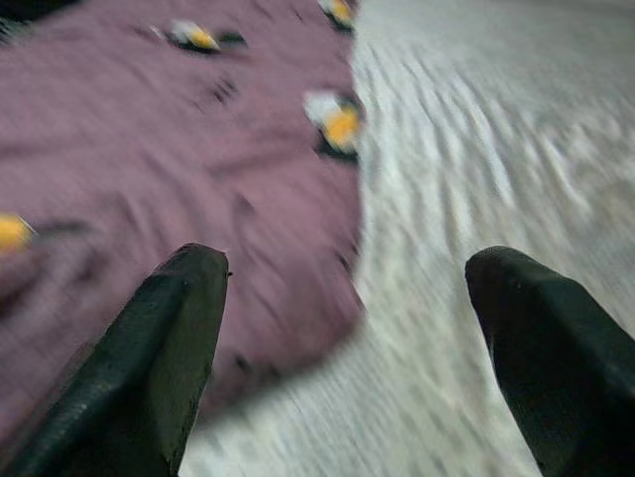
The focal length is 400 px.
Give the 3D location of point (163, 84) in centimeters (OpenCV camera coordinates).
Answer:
(-18.1, -17.6, 47.9)

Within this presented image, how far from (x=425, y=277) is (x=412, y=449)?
5.12 inches

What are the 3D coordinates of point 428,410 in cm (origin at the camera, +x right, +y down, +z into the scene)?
(6.5, 10.2, 23.4)

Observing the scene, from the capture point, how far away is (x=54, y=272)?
19.1 cm

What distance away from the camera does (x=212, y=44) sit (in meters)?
0.599

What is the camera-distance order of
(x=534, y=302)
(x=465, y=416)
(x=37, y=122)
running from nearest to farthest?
(x=534, y=302) → (x=465, y=416) → (x=37, y=122)

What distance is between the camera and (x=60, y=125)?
0.388m

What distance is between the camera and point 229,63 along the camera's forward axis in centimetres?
54.7

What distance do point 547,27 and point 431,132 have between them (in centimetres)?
70.5

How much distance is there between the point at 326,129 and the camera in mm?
419

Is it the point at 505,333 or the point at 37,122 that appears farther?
the point at 37,122

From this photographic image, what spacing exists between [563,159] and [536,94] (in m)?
0.197

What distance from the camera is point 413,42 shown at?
76.5 centimetres

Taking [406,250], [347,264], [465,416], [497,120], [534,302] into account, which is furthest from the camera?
[497,120]

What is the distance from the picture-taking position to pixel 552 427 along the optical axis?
0.069 m

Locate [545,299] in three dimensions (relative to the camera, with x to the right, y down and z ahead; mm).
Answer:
(40, 12, 71)

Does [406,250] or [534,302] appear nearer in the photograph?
[534,302]

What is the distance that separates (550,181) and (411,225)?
0.614 ft

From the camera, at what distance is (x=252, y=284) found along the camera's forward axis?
0.218 meters

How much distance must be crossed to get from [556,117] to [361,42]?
0.362 meters

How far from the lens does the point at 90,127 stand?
0.388 metres

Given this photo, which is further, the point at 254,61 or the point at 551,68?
the point at 551,68

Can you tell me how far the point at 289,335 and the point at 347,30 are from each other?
66.7 cm
